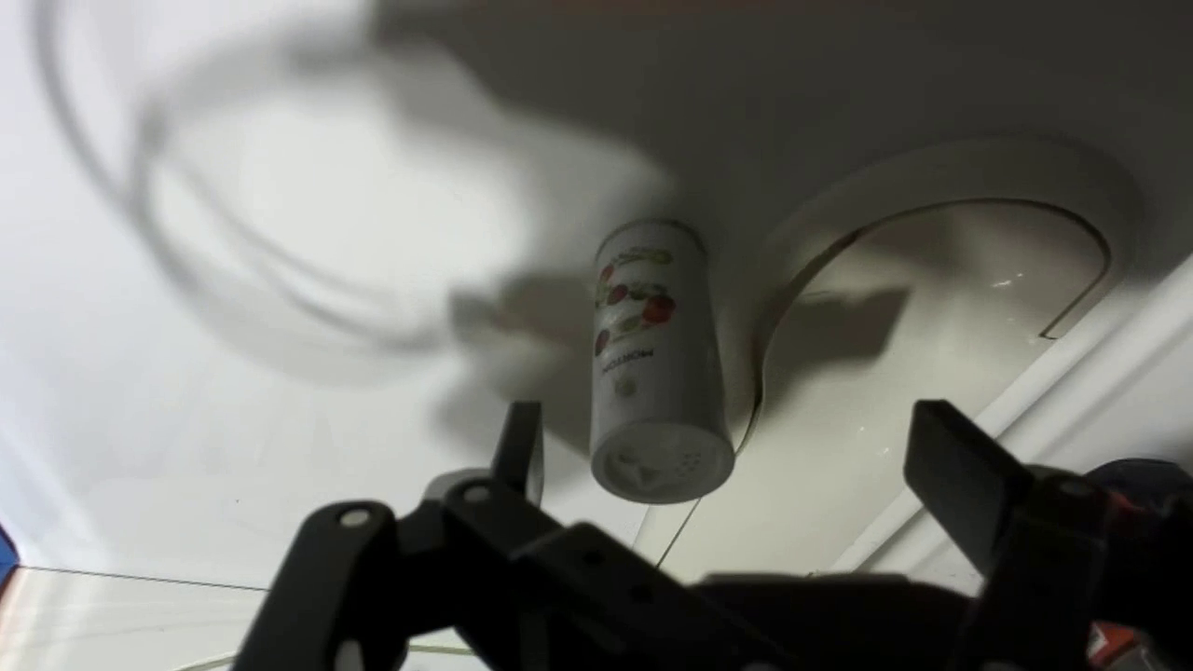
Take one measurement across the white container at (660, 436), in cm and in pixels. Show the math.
True span ~ 3.7 cm
Opposite edges: (593, 361), (719, 361)
Apparent span = 719 - 593 = 126 px
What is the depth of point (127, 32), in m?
0.19
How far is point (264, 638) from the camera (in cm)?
8.4
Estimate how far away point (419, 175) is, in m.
0.22
